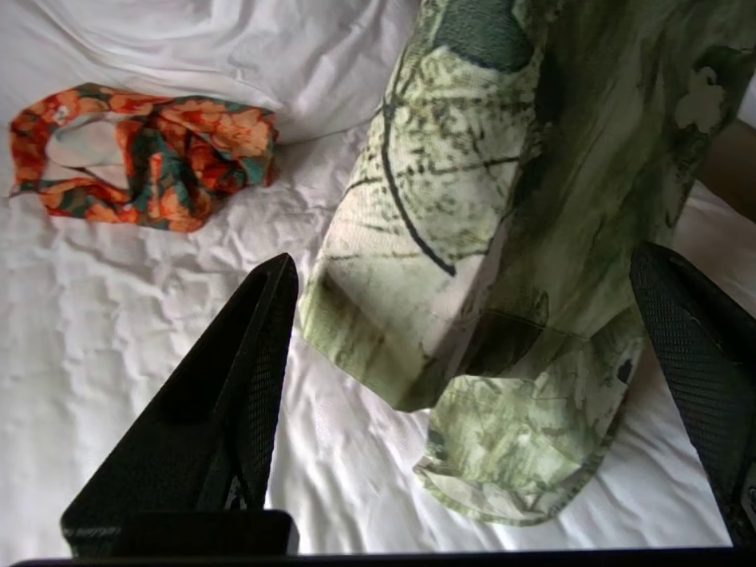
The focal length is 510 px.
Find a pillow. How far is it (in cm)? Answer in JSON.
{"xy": [291, 53], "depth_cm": 82.7}
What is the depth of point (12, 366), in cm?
65.2
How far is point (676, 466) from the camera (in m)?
0.534
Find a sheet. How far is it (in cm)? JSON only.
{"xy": [64, 305], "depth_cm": 71.1}
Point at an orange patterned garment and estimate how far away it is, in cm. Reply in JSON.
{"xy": [128, 157], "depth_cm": 75.4}
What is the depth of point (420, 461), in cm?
55.3
